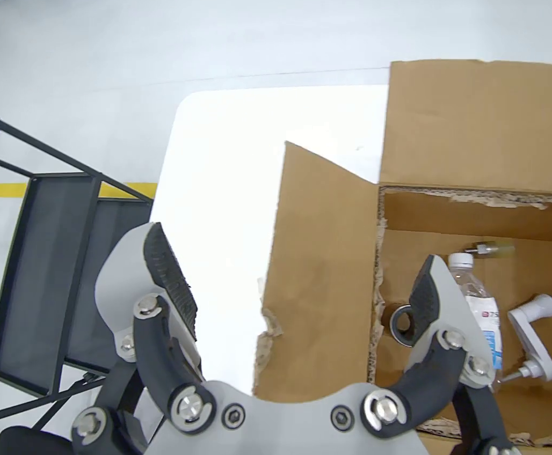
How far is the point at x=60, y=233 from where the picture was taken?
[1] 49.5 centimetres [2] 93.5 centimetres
2
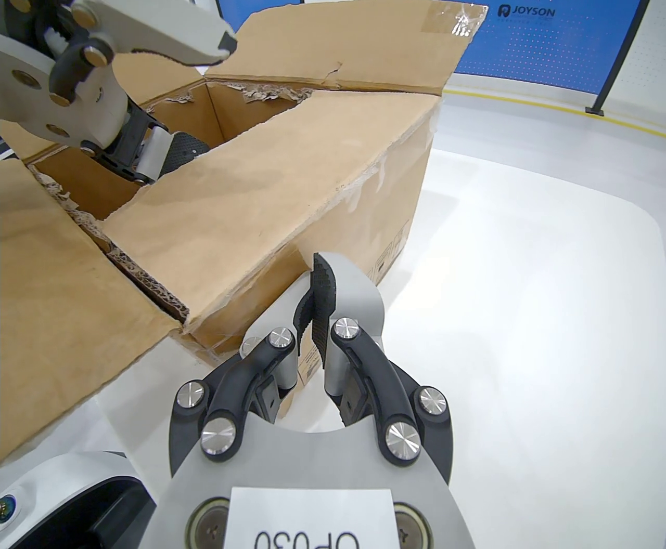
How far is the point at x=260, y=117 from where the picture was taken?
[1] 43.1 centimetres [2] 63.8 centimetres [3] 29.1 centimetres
3
